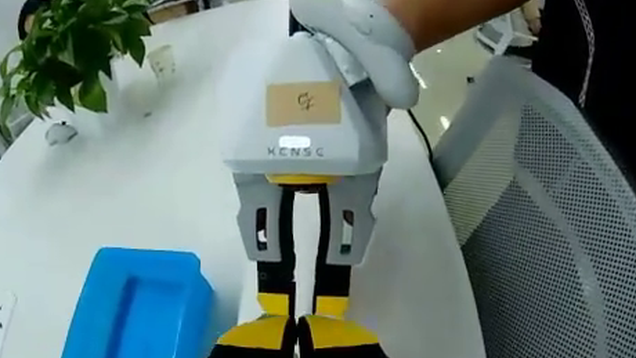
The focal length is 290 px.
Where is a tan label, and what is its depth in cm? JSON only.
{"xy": [311, 102], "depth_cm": 11.7}
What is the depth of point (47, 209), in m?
0.38
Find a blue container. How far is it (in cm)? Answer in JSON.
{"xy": [143, 310], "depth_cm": 24.3}
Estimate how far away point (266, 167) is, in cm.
12.4
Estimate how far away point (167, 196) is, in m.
0.36
